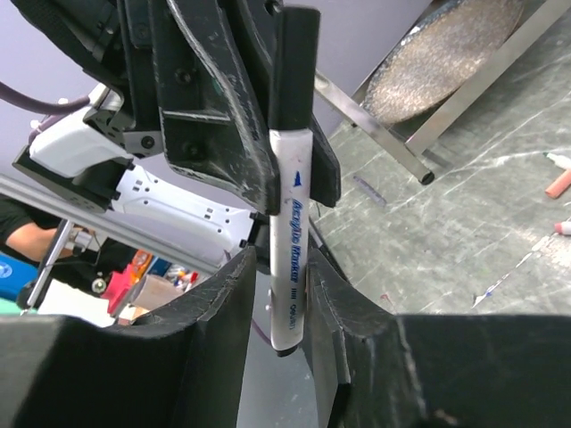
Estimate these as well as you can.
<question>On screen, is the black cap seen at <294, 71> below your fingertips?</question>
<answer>No.</answer>
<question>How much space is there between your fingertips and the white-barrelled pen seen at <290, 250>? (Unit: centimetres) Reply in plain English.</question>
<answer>The white-barrelled pen seen at <290, 250> is located 3.6 centimetres from the end effector's fingertips.</answer>
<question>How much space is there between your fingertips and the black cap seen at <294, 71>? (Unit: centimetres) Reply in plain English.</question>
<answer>The black cap seen at <294, 71> is located 7.9 centimetres from the end effector's fingertips.</answer>
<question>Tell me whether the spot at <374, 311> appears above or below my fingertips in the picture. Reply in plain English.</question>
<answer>In the picture, the spot at <374, 311> is below the fingertips.</answer>
